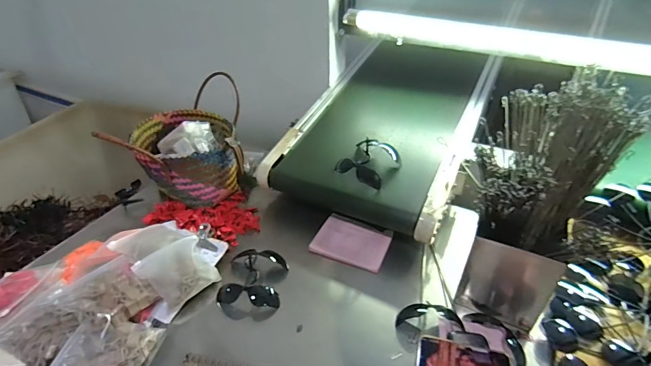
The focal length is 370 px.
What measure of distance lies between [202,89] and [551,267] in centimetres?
94.1

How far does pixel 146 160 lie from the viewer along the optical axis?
90.0cm

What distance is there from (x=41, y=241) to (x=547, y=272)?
4.959ft

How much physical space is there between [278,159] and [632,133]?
0.748 meters

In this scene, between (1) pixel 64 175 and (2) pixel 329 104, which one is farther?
(1) pixel 64 175

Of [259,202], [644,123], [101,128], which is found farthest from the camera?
[101,128]

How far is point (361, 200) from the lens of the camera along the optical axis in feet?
2.962

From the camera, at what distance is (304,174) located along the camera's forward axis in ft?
3.109

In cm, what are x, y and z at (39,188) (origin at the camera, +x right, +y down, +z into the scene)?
(-114.1, 2.1, 146.6)

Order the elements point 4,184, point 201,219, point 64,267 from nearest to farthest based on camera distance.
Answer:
1. point 64,267
2. point 201,219
3. point 4,184

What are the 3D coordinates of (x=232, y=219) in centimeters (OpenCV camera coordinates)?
(-24.8, 9.8, 98.1)

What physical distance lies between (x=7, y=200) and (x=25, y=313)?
94.4cm

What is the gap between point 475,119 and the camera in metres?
1.013

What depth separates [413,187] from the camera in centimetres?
89.5

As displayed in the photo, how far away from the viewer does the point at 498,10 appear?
4.894 ft

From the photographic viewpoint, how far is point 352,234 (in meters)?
0.929

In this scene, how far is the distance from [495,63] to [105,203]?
1.887m

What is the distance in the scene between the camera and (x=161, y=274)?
2.512 feet

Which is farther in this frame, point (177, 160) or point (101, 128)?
point (101, 128)

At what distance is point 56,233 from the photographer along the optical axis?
4.260 ft

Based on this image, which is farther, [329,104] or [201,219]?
[329,104]

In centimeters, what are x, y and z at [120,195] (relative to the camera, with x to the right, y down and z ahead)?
(-105.3, 6.4, 188.8)

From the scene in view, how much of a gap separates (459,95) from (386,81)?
26.0 centimetres
